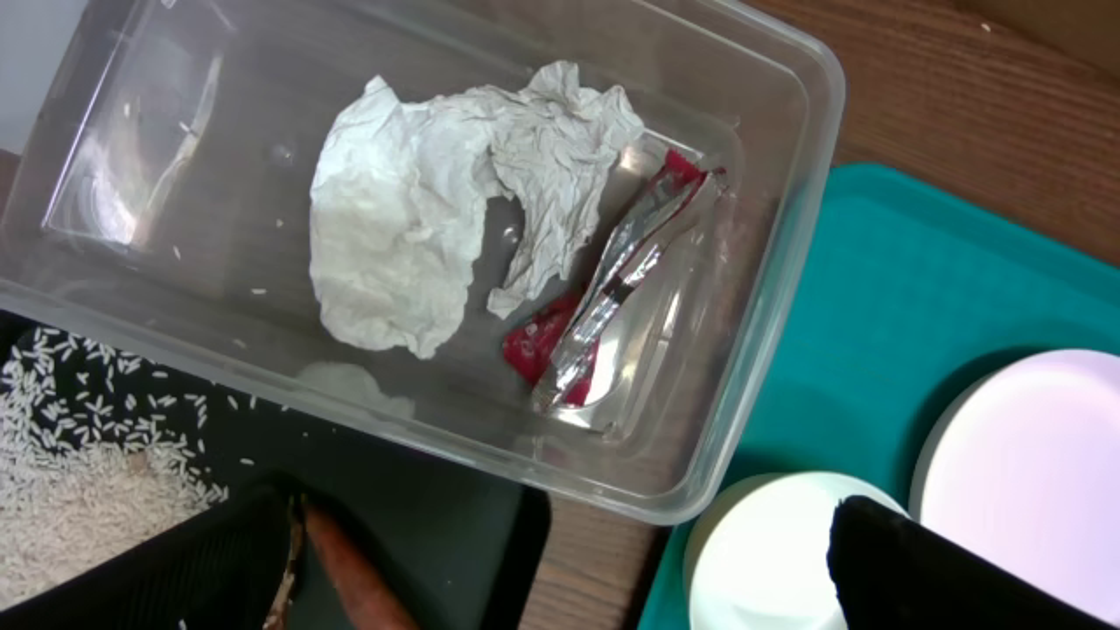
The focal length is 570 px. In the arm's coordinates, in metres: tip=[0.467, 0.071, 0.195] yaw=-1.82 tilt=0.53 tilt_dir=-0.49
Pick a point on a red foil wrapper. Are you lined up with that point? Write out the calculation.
Red foil wrapper: pixel (613, 289)
Spot straight below the gripper: (504, 404)
Gap right in the image ≈ 0.049 m
Gap up in the image ≈ 0.057 m
Image right, in the arm's axes = (cos(yaw), sin(yaw)) = (cos(-1.82), sin(-1.82)) = (-0.247, -0.969)
Image up, in the arm's axes = (-sin(yaw), cos(yaw)) = (0.969, -0.247)
Move = gap right * image right + gap up * image up = 0.049 * (-0.247, -0.969) + 0.057 * (0.969, -0.247) = (0.043, -0.062) m
Goal = tip + move = (0.467, 0.071) + (0.043, -0.062) = (0.510, 0.009) m
Distance to move = sqrt(0.043^2 + (-0.062)^2) = 0.075 m
Lined up (within 0.02 m)? 0.075 >= 0.02, so no
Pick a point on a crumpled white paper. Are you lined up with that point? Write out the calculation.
Crumpled white paper: pixel (447, 193)
Spot straight below the gripper: (504, 404)
Gap right in the image ≈ -0.030 m
Gap up in the image ≈ 0.101 m
Image right, in the arm's axes = (cos(yaw), sin(yaw)) = (cos(-1.82), sin(-1.82)) = (-0.247, -0.969)
Image up, in the arm's axes = (-sin(yaw), cos(yaw)) = (0.969, -0.247)
Move = gap right * image right + gap up * image up = -0.030 * (-0.247, -0.969) + 0.101 * (0.969, -0.247) = (0.105, 0.004) m
Goal = tip + move = (0.467, 0.071) + (0.105, 0.004) = (0.572, 0.075) m
Distance to move = sqrt(0.105^2 + 0.004^2) = 0.105 m
Lined up (within 0.02 m)? 0.105 >= 0.02, so no
